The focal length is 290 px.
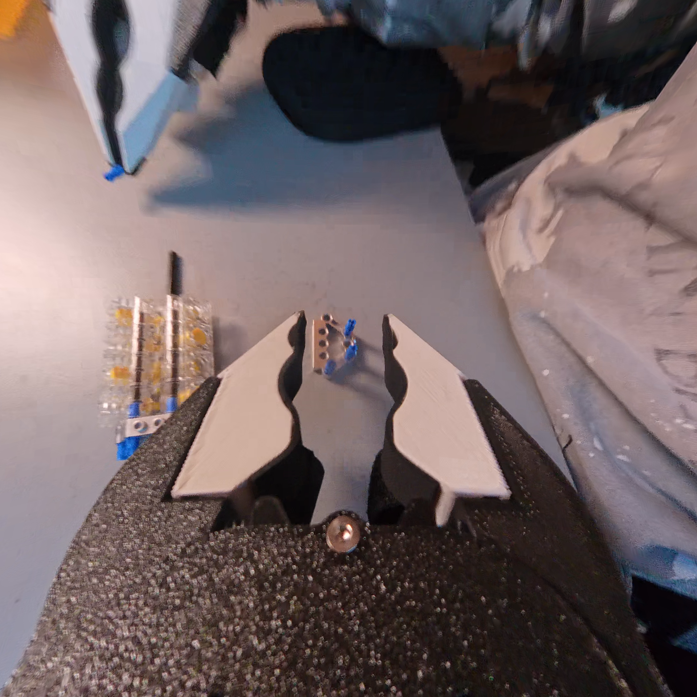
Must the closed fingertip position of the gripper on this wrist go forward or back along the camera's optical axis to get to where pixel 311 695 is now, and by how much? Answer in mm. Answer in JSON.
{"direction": "back", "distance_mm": 116}

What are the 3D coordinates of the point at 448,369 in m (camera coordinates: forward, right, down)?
(0.099, 0.034, 0.007)

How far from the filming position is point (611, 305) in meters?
0.167

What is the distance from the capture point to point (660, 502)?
0.569 ft

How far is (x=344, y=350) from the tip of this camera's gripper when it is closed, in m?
0.036

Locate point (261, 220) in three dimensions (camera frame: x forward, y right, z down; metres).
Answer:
(0.213, -0.063, -0.093)

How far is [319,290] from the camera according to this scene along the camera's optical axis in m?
0.204

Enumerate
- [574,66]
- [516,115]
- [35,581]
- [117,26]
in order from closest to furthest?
[35,581] → [117,26] → [516,115] → [574,66]

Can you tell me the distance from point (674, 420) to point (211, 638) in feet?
0.635

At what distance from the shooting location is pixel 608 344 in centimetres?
15.7

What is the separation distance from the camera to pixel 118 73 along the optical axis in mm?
169

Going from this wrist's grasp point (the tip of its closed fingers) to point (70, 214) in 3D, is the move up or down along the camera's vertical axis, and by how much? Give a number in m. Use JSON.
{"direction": "up", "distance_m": 0.071}

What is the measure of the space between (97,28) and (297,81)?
5.38 inches

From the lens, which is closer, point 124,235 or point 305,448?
point 305,448

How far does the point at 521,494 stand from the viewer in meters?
0.062

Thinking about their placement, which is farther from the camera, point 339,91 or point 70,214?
point 339,91

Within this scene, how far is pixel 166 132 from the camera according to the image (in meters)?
0.222

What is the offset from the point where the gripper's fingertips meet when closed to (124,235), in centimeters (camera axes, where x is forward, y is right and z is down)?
(3.6, -14.5, -5.9)

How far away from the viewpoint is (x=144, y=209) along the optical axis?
0.649ft

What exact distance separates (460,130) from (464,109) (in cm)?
3.8

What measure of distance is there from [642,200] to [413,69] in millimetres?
231

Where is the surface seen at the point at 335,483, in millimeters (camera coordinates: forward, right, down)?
(166, -8, 76)

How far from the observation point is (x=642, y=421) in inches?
5.91

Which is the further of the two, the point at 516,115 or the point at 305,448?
the point at 516,115

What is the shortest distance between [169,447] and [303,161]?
244mm

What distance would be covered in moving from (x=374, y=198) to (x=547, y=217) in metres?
0.136

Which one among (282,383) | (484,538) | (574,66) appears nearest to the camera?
(484,538)
